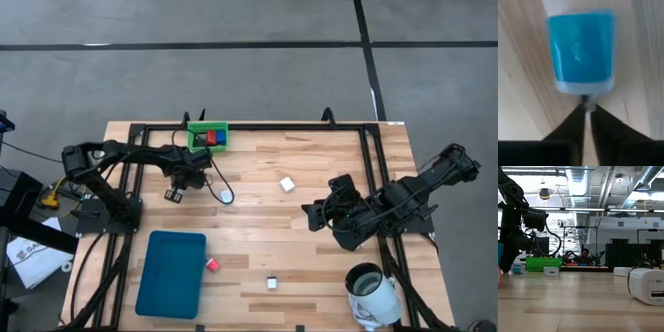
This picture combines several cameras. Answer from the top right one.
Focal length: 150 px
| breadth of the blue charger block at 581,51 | 3.3 centimeters |
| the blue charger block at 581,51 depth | 7.6 centimeters |
